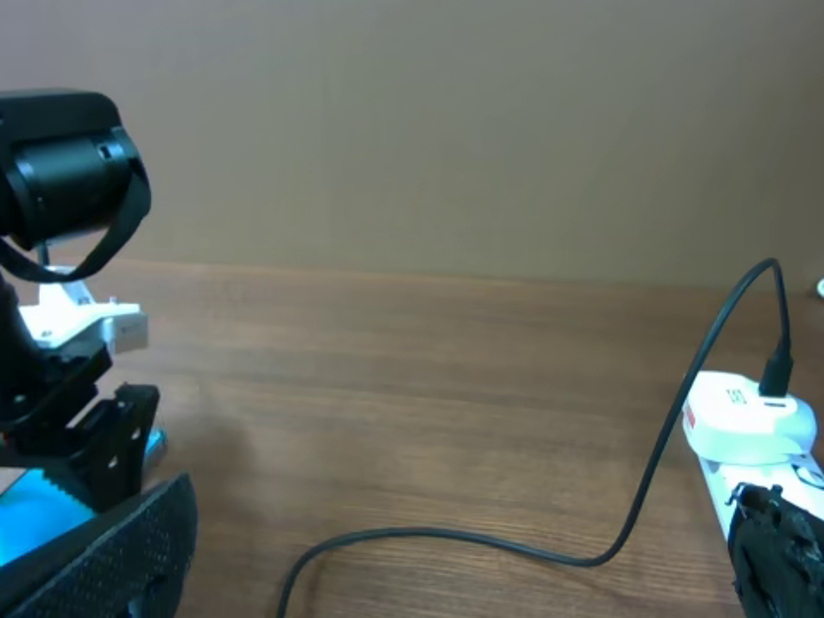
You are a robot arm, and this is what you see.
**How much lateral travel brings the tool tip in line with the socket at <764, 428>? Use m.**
0.172 m right

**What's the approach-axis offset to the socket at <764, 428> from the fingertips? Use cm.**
19.1 cm

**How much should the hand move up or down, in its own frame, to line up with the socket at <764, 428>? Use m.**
0.125 m down

